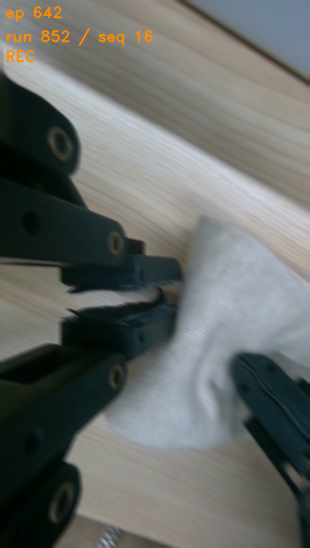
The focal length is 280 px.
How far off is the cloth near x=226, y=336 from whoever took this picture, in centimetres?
9.6 cm

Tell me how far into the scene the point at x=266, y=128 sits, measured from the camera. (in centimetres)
11.8 cm

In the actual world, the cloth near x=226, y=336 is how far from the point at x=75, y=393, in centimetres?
5.5 cm

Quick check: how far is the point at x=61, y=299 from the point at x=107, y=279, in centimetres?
4.8 cm

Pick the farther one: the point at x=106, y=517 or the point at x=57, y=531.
The point at x=106, y=517

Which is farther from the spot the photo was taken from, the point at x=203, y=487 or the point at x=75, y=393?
The point at x=203, y=487

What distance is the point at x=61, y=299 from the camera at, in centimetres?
12.0 cm

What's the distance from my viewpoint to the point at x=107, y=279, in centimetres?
8.1 cm

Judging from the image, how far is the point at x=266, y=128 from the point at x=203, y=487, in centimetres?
17.1 cm

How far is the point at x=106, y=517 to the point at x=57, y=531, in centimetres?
10.1 cm

